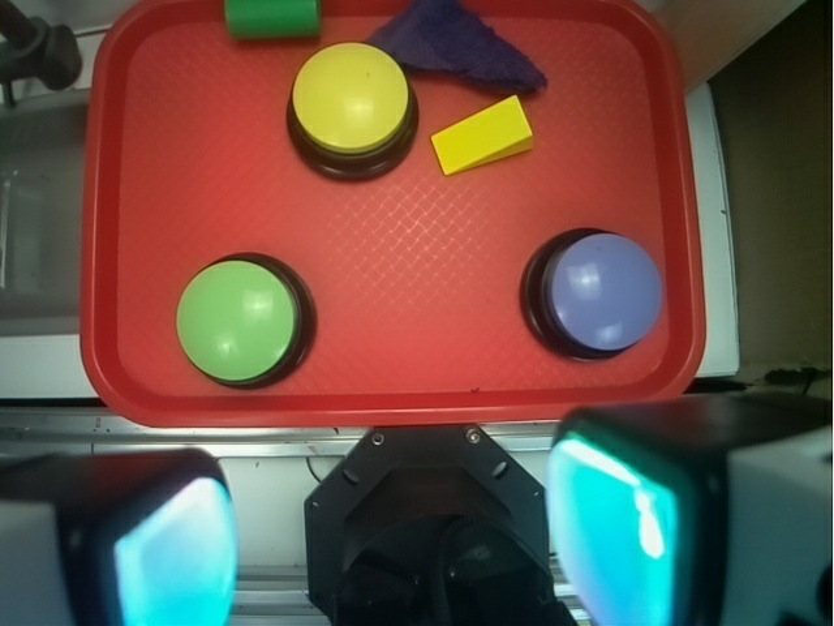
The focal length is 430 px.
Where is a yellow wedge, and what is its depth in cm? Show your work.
Location: (485, 134)
Opposite edges: (435, 155), (527, 120)
Size in pixels = √((527 - 435)² + (155 - 120)²) = 98 px
Actual size ≈ 6.2 cm
Depth = focal length · actual size / size in pixels = 430 · 6.2 / 98 = 27.2 cm
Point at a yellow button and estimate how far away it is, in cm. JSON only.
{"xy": [351, 97], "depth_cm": 25.1}
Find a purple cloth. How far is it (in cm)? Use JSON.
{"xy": [455, 38], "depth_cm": 28.5}
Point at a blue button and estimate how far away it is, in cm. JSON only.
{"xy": [602, 290], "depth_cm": 25.0}
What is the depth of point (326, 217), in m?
0.284
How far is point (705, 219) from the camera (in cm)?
29.3
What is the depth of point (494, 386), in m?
0.282
